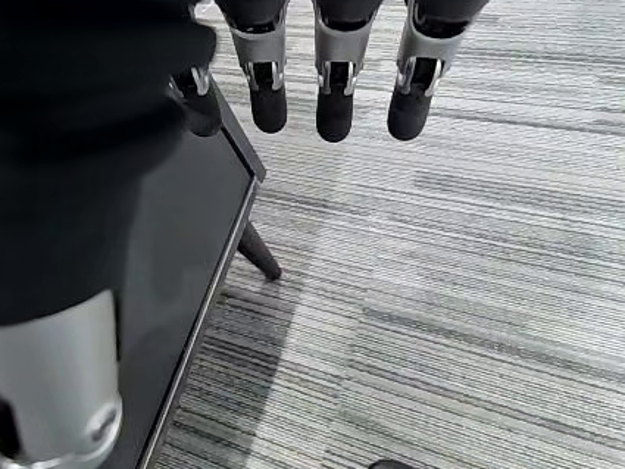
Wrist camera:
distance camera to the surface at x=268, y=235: 67.2 centimetres
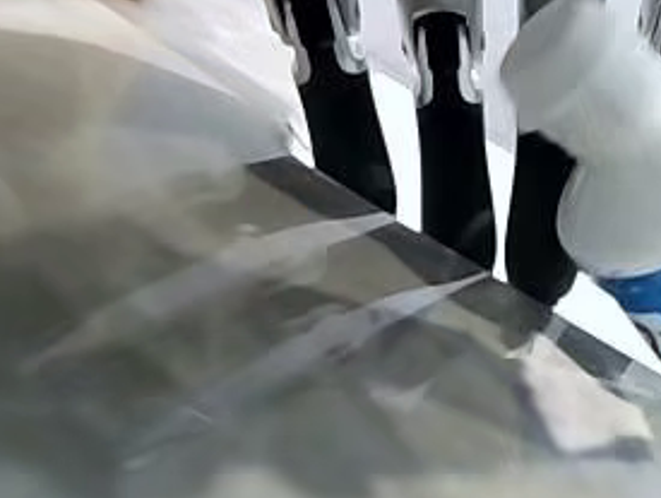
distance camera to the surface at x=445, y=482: 11.5 centimetres
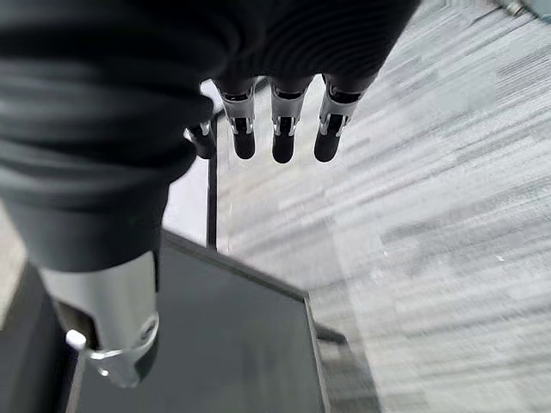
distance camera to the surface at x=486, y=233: 54.6 centimetres
